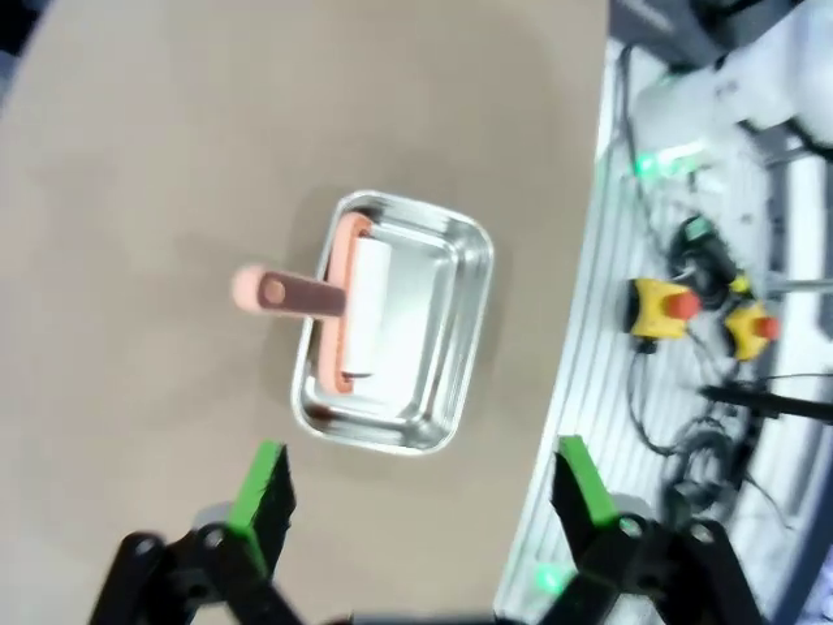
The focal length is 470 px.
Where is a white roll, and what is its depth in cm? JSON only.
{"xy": [371, 263], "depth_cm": 34.4}
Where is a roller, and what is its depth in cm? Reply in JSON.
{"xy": [348, 302], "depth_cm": 33.6}
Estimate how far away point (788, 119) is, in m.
0.442
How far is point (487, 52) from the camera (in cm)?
41.6
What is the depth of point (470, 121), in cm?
41.2
